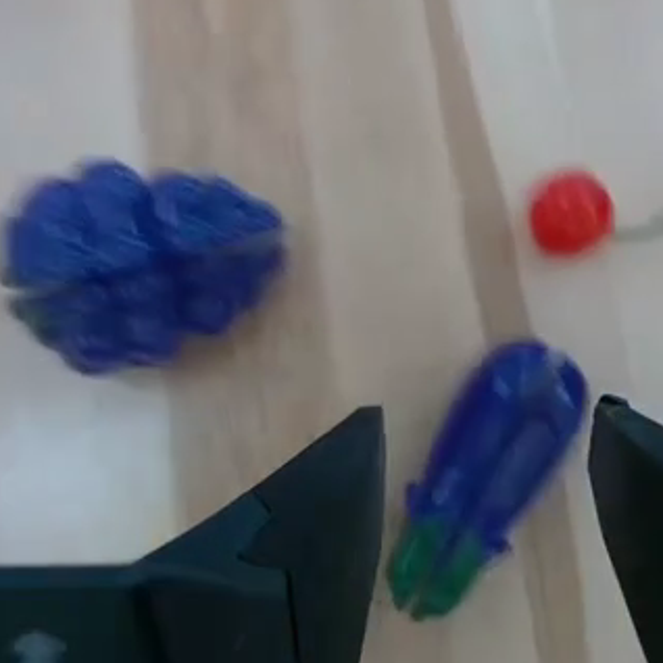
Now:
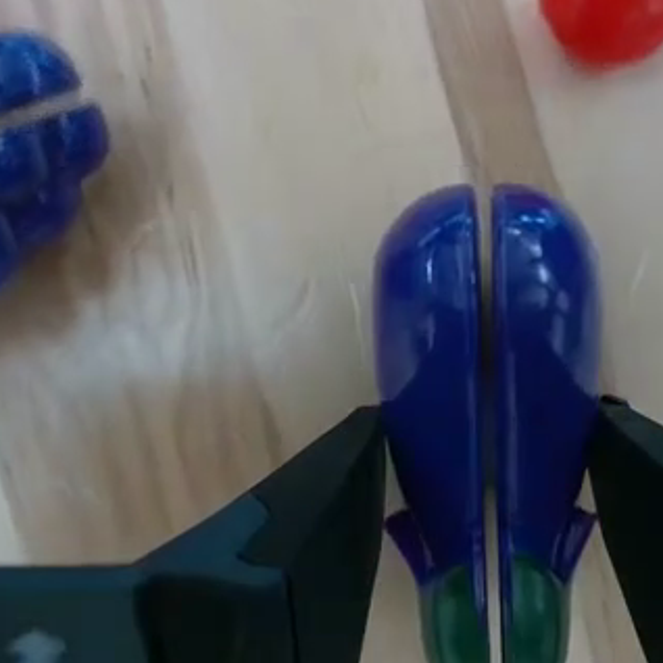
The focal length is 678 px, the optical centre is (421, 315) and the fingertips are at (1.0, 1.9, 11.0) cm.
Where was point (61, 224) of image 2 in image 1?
[253, 302]
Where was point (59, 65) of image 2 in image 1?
[268, 217]
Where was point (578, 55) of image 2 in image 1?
[547, 251]
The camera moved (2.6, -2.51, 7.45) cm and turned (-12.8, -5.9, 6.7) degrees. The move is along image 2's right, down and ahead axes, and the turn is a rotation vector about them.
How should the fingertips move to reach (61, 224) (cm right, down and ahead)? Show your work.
Match in image 1: (253, 302)
Lens distortion: small
Corrected for the turn = (253, 302) rotated by (12.8, 5.9, -6.7) degrees = (313, 165)
Parallax in x = 313 - 61 = 252 px
Pixels from centre = 313 - 421 = -108 px
Depth = (focal length * move right - pixels from centre * move ahead) / parallax = (678 * 2.6 - (-108) * 7.45) / 252 = (1762.8 - (-804.6)) / 252 = 2567.4 / 252 = 10.2 cm
Right of the camera = (x - centre x) * depth / focal length = (61 - 421) * 10.2 / 678 = -5.4 cm
Down from the camera = (y - centre y) * depth / focal length = (224 - 315) * 10.2 / 678 = -1.4 cm
Offset = (right, down, depth) - fingertips = (-5.4, -1.4, 10.2) - (1.0, 1.9, 11.0) = (-6.4, -3.3, -0.8) cm
Between the fingers? no
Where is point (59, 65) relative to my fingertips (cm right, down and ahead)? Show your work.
Match in image 1: (268, 217)
Lens distortion: small
Corrected for the turn = (268, 217) rotated by (12.8, 5.9, -6.7) degrees = (314, 74)
Parallax in x = 314 - 59 = 255 px
Pixels from centre = 314 - 421 = -107 px
Depth = (focal length * move right - pixels from centre * move ahead) / parallax = (678 * 2.6 - (-107) * 7.45) / 255 = (1762.8 - (-797.15)) / 255 = 2559.95 / 255 = 10.0 cm
Right of the camera = (x - centre x) * depth / focal length = (59 - 421) * 10.0 / 678 = -5.3 cm
Down from the camera = (y - centre y) * depth / focal length = (65 - 315) * 10.0 / 678 = -3.7 cm
Offset = (right, down, depth) - fingertips = (-5.3, -3.7, 10.0) - (1.0, 1.9, 11.0) = (-6.3, -5.6, -1.0) cm
Between the fingers? no
